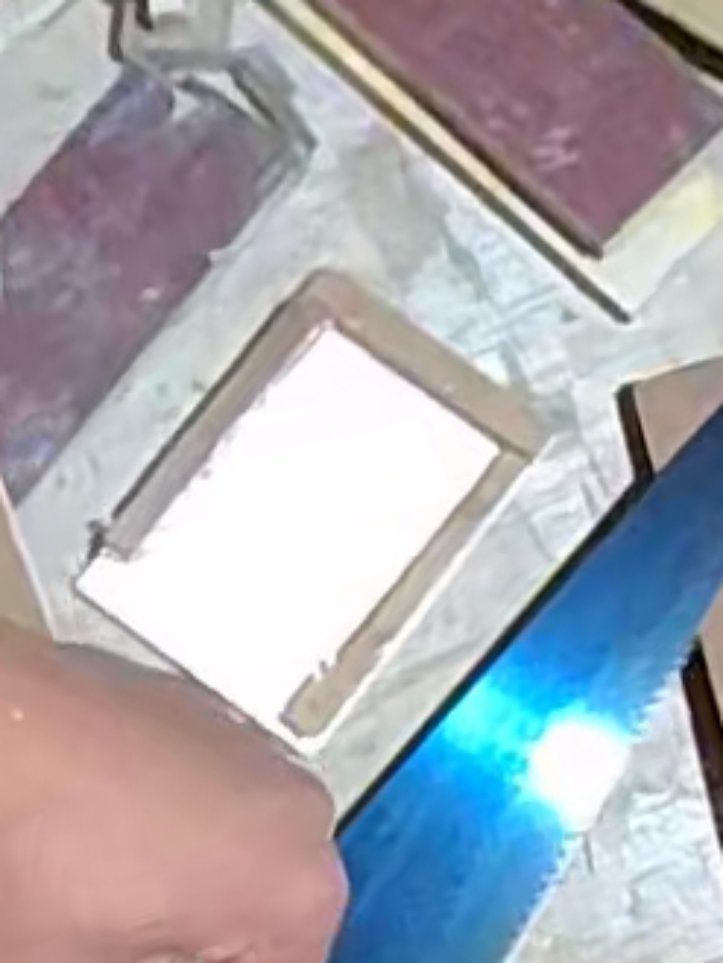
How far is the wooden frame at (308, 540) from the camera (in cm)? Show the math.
Edge pixels: (435, 338), (184, 673)
Real span ≈ 18.7 cm
Apparent span = √((435 - 184)² + (673 - 338)²) = 419 px
Focal length ≈ 1740 px
Depth = focal length · real span / apparent span = 1740 · 18.7 / 419 = 77.7 cm
